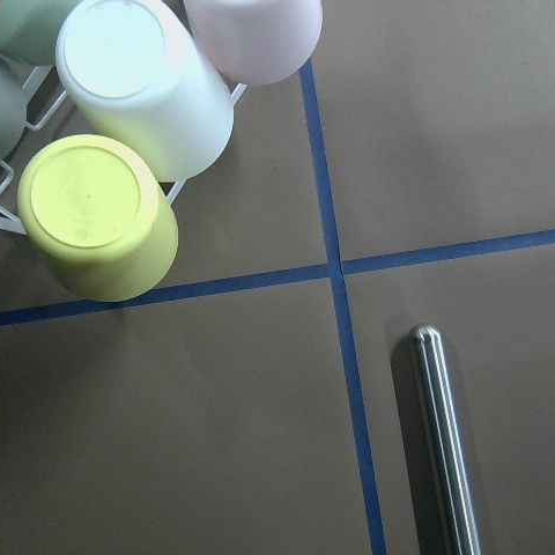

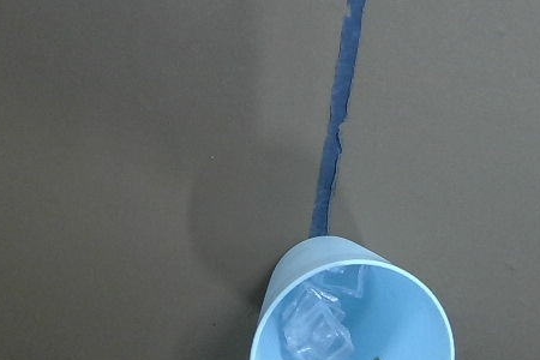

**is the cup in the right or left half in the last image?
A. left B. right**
B

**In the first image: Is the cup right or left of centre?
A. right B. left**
B

